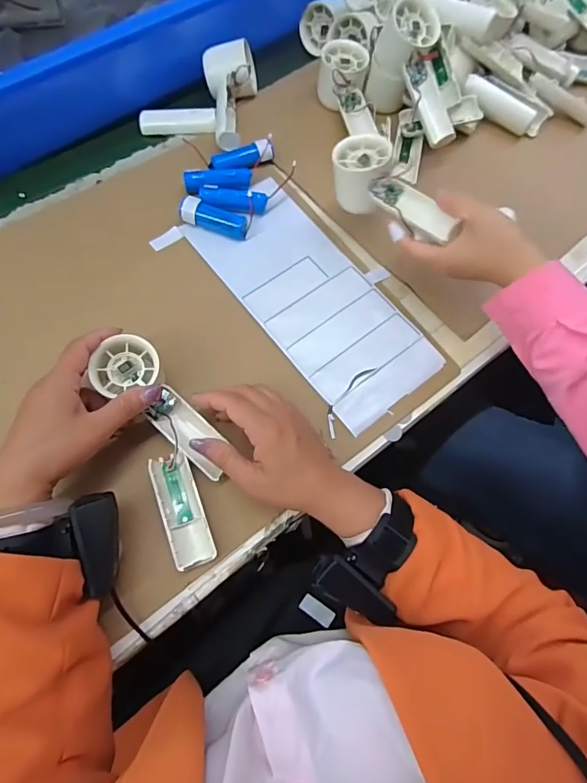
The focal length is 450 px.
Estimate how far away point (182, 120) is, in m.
0.542
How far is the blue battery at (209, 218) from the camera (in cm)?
49.1
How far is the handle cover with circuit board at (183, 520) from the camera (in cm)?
38.7
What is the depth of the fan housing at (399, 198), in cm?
43.7
